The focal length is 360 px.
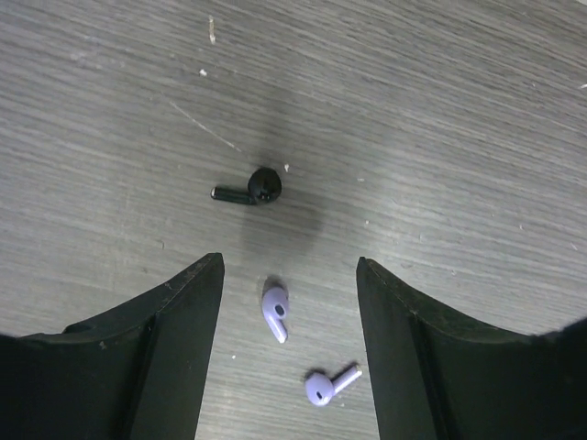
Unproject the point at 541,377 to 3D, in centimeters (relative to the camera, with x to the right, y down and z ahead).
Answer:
(3.1, 1.9, 4.4)

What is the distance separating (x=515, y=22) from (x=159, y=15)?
158 millimetres

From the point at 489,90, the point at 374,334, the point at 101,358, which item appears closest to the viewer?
the point at 101,358

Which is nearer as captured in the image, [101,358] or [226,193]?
[101,358]

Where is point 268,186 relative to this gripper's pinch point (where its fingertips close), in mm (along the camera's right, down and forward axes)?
(-9, -33, 15)

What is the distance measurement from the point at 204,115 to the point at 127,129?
1.37 inches

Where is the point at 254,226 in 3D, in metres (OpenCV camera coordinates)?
(-0.019, 0.003, 0.178)

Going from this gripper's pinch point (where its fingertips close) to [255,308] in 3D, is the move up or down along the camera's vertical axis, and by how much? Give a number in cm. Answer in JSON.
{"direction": "down", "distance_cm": 2.9}

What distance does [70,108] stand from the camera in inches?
6.15

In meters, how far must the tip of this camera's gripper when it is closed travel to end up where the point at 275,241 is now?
0.032

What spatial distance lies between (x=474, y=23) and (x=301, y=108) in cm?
8.7

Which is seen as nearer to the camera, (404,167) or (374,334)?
(374,334)

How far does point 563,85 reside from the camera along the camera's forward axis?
0.171 m

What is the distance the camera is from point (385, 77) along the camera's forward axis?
0.536ft

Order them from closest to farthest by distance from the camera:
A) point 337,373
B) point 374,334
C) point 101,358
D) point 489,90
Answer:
point 101,358
point 374,334
point 489,90
point 337,373

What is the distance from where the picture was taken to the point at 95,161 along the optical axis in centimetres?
16.3

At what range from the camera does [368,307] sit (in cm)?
12.5

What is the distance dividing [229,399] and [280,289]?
0.076 meters

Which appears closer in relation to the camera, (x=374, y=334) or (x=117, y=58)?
(x=374, y=334)

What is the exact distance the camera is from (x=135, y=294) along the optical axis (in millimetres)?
182

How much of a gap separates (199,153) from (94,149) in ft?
0.155

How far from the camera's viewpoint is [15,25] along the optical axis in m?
0.146

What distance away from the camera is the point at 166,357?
8.4 centimetres

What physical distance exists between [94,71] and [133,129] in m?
0.028

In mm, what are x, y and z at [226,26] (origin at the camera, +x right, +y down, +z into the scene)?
(-29, -84, 152)

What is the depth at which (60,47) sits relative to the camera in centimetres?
15.0

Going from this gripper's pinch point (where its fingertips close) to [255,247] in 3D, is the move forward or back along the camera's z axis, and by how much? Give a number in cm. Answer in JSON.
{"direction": "forward", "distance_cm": 3.1}
